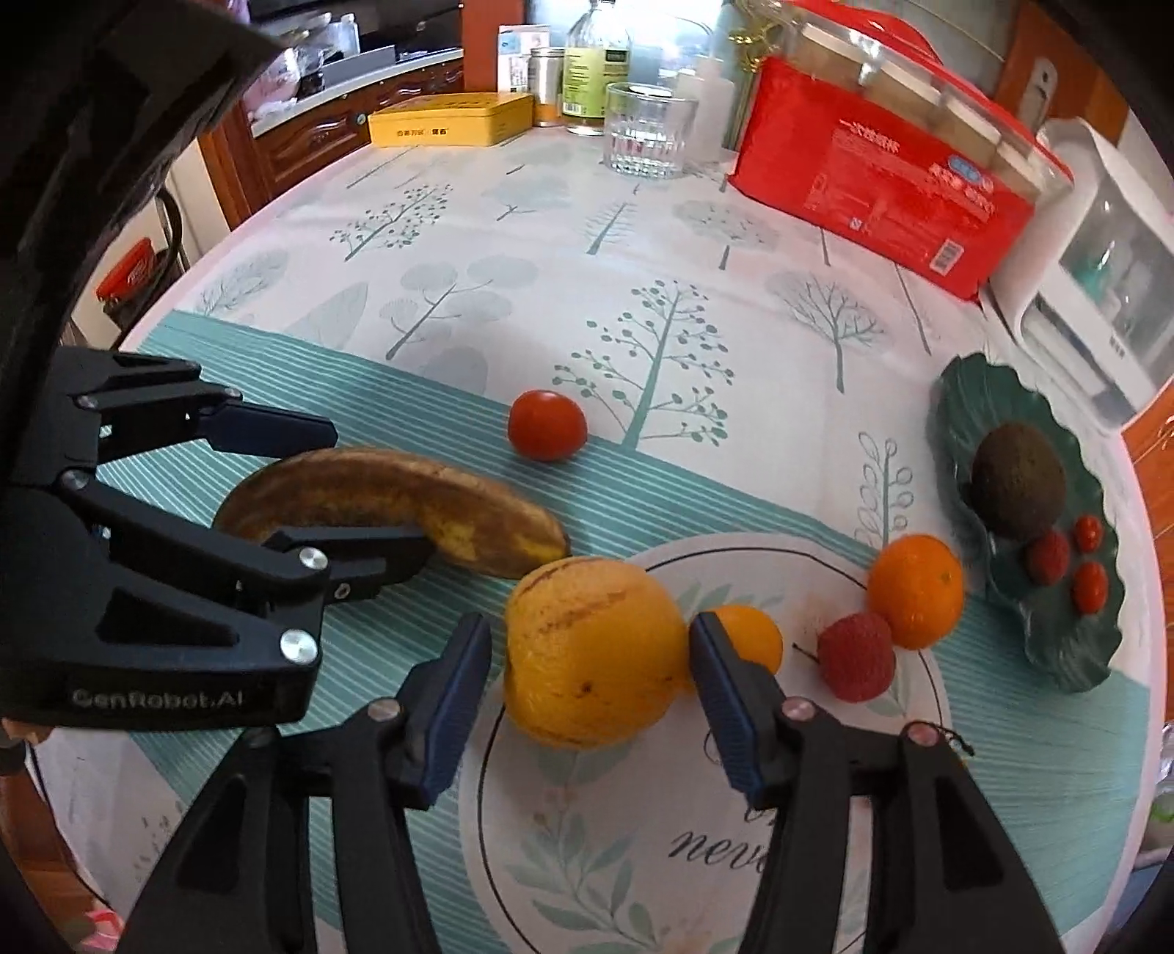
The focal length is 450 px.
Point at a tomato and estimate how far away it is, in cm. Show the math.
Position in the image: (547, 425)
Edges: (508, 426), (587, 426)
Size in pixels = 587 − 508 = 79 px
Actual size ≈ 3.0 cm
Distance from the camera = focal length × actual size / size in pixels = 450 × 3.0 / 79 = 17.1 cm
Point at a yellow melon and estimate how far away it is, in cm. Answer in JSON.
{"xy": [594, 649], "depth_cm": 9.8}
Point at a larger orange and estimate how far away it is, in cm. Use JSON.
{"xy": [916, 590], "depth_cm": 13.1}
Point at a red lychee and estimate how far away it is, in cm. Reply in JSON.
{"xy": [854, 653], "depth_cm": 12.7}
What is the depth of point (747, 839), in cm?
11.8
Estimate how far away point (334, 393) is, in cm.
19.0
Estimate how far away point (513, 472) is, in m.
0.18
